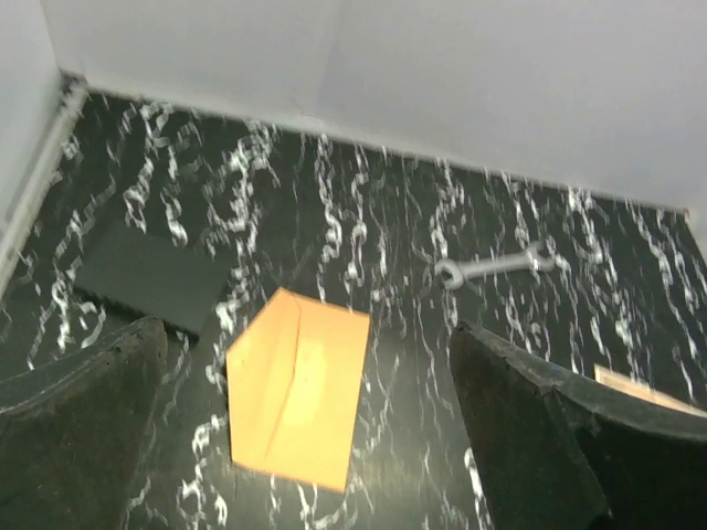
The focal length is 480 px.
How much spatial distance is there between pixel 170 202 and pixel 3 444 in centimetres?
61.7

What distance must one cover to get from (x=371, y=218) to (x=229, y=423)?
0.368 meters

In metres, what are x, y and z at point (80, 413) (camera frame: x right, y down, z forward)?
(-0.055, 0.030, 0.090)

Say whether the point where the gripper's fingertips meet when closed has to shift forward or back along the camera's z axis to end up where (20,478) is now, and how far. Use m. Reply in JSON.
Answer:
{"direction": "back", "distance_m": 0.077}

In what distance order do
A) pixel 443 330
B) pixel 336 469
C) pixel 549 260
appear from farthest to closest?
pixel 549 260, pixel 443 330, pixel 336 469

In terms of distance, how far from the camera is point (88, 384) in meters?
0.093

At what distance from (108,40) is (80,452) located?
745 mm

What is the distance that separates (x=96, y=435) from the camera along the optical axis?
0.320ft

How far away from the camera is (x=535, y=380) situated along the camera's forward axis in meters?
0.098

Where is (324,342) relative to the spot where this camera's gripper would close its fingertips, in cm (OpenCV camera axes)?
(-2.3, 7.9, 45.3)

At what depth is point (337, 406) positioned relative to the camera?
22.27 inches

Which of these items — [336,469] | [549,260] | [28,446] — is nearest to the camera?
[28,446]

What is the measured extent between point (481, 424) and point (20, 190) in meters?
0.663

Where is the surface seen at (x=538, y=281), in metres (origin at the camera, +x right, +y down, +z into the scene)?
(0.288, 0.025, 0.773)

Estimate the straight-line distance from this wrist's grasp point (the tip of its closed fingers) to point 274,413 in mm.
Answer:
424

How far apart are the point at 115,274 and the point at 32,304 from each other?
0.318 feet

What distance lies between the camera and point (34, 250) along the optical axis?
1.795ft

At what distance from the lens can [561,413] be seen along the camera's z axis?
0.087 m

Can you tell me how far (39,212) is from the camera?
574 mm

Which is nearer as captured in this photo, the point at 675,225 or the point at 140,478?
the point at 140,478

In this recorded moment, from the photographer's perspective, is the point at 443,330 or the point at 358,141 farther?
the point at 358,141

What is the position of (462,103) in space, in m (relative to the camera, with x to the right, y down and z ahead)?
(0.170, -0.256, 0.774)

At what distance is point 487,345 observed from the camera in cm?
12.3

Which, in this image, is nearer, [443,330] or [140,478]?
[140,478]

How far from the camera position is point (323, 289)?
645mm

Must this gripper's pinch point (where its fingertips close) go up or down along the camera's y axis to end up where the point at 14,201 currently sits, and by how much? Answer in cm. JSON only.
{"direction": "up", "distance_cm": 10.0}

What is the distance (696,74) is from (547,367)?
0.845m
